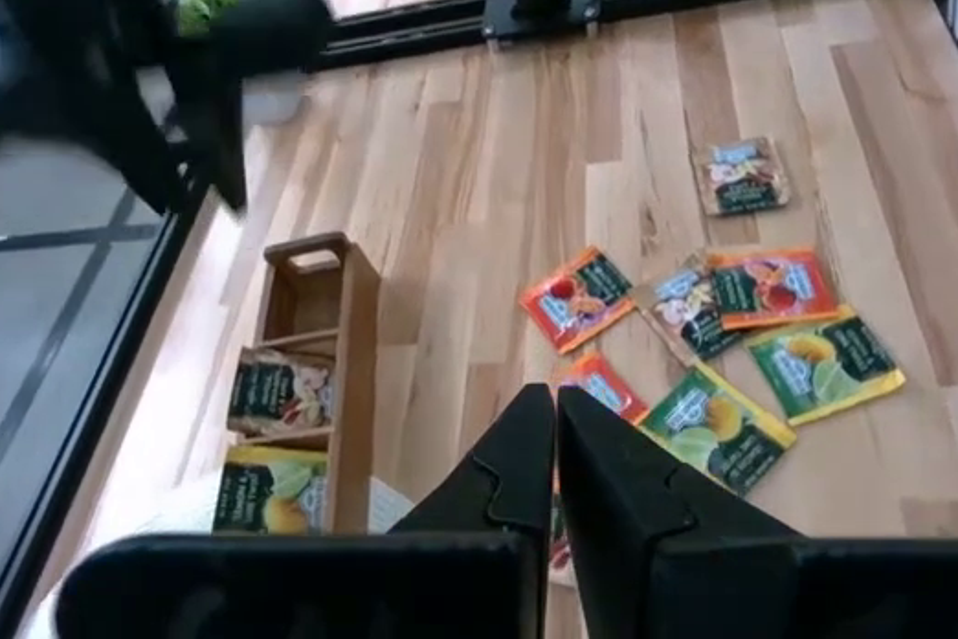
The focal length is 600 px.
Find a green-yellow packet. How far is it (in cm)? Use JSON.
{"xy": [826, 364], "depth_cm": 38.3}
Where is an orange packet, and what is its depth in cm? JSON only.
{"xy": [579, 300], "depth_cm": 45.3}
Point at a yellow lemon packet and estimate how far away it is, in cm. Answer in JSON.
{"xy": [709, 425], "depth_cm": 38.1}
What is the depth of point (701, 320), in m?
0.42
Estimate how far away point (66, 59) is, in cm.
20.4
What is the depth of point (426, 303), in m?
0.49
